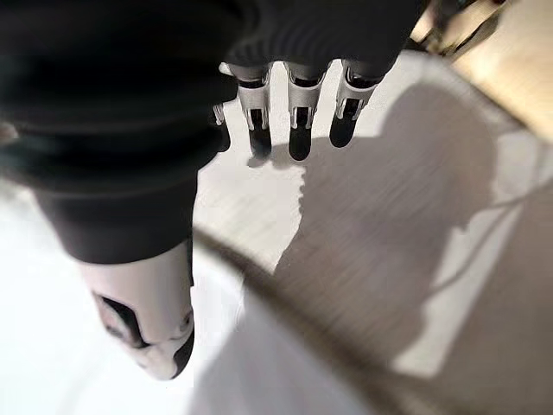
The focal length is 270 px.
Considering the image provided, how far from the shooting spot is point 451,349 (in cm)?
17.5

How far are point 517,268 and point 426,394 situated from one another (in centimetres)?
10.9

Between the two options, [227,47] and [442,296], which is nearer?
[227,47]

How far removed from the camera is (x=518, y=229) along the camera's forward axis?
0.20 metres

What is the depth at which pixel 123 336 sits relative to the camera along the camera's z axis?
7.6 cm

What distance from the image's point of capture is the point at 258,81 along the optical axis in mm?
125

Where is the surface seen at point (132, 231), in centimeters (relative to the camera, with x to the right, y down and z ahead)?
(-2.9, 0.2, 6.1)

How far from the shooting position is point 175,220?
0.07m

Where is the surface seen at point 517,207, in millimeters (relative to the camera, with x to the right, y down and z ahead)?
(190, -10, 204)

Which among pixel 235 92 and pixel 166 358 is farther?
pixel 166 358

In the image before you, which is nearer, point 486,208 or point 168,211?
point 168,211

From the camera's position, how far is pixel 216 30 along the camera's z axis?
5.0cm

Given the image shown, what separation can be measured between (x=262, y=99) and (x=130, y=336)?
0.12m

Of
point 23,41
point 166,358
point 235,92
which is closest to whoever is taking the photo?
point 23,41

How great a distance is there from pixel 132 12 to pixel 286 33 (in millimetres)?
34

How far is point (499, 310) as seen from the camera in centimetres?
18.2

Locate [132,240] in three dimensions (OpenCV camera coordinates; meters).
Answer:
(-0.030, 0.005, 0.062)

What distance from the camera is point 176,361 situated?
0.09 metres

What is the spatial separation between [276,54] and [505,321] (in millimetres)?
220

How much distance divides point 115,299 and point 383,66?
104 millimetres

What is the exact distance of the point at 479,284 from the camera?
0.19 meters

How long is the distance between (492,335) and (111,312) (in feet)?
0.73

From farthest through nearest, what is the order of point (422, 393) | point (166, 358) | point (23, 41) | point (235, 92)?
point (422, 393) > point (166, 358) > point (235, 92) > point (23, 41)
